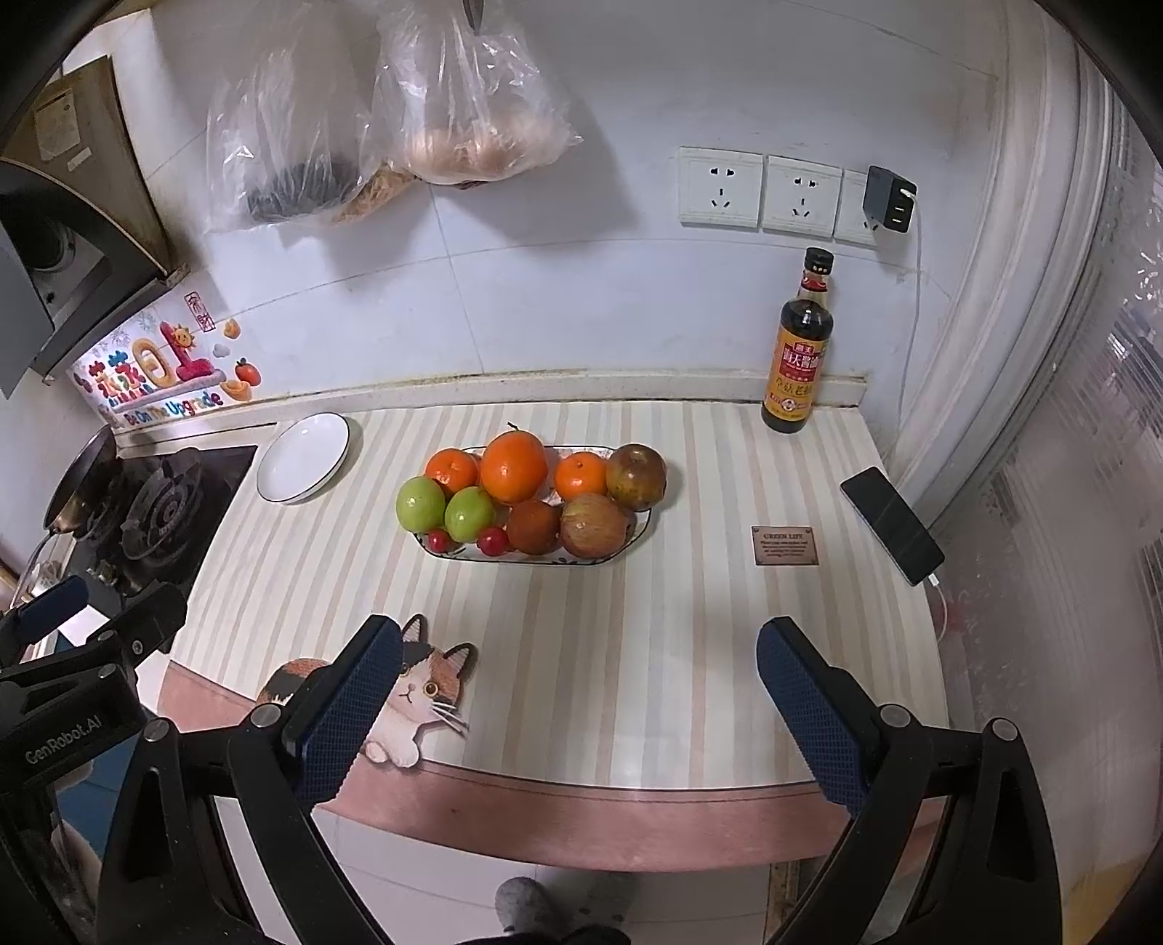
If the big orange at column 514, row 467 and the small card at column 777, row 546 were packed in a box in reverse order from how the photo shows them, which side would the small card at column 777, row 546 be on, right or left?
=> Left
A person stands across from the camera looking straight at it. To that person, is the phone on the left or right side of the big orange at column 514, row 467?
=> Left
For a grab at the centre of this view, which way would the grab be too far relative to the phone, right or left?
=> Left
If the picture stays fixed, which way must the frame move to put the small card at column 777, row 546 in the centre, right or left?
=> Right
